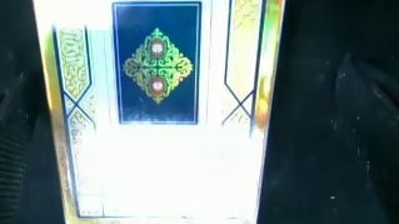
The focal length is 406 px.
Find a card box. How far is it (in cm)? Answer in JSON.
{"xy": [160, 75], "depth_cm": 10.5}
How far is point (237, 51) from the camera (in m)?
0.10
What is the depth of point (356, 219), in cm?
14.5
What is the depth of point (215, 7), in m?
0.10
